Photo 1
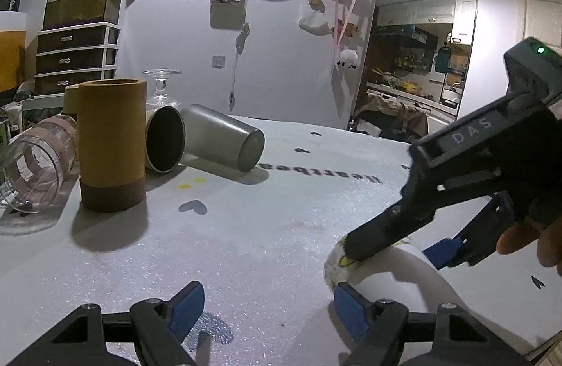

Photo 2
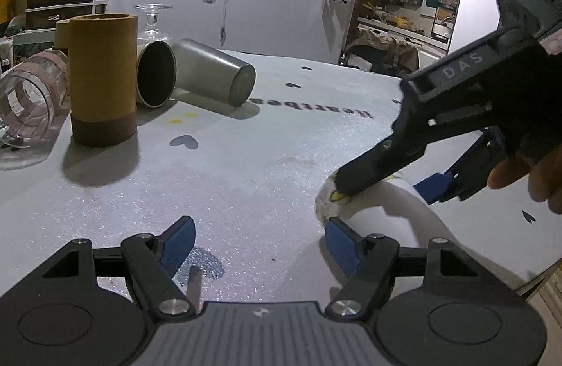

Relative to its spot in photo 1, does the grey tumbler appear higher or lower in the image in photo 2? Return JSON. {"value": "higher"}
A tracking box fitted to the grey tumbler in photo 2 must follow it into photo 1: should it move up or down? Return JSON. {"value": "down"}
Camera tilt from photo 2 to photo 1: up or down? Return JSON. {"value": "up"}
